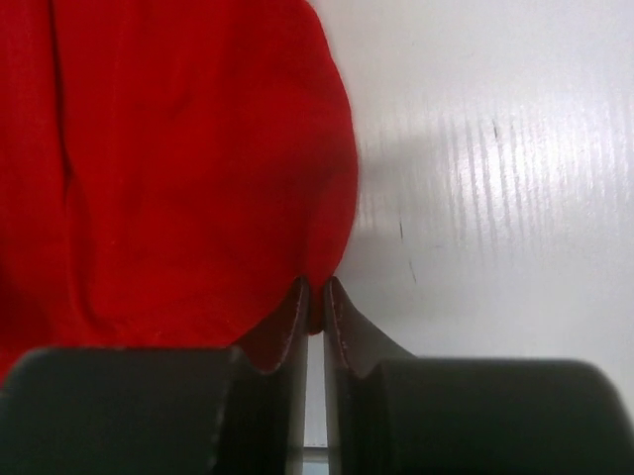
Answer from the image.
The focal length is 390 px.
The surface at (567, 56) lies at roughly 123 millimeters from the camera.
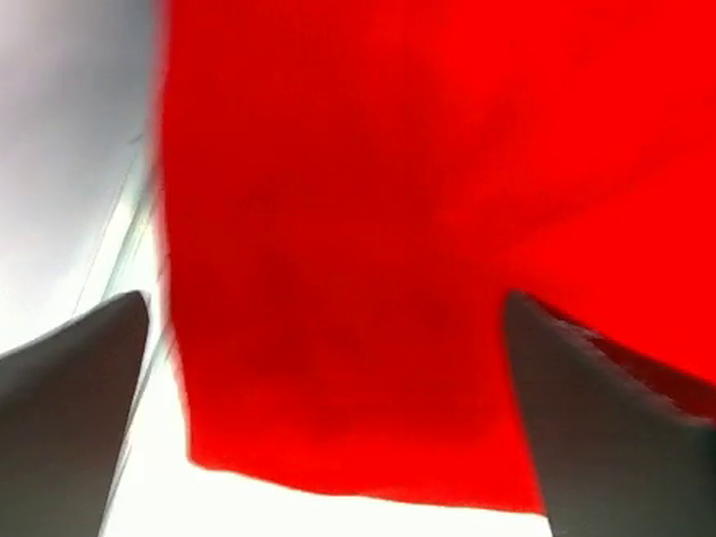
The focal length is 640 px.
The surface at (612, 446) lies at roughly 96 millimeters from the camera.
